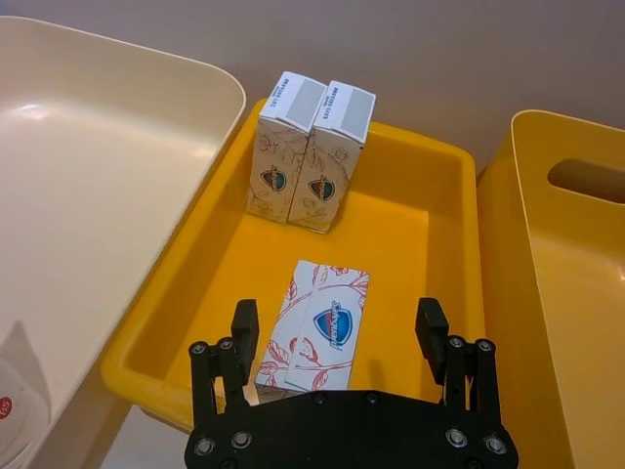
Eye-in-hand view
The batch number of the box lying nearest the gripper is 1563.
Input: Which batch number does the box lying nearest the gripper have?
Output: Its batch number is 1563.
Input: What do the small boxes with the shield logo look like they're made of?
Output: They look like they're made of thin cardboard.
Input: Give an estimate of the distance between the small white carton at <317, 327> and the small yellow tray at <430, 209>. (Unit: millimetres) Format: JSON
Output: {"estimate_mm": 224}
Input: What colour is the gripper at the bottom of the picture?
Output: The gripper is black.
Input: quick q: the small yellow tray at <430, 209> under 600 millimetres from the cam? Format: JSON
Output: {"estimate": true}
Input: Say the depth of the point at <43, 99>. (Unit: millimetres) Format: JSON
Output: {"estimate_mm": 357}
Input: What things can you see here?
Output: Small printed boxes, plastic bins, a black gripper
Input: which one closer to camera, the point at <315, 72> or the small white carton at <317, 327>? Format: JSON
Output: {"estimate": "small white carton at <317, 327>"}
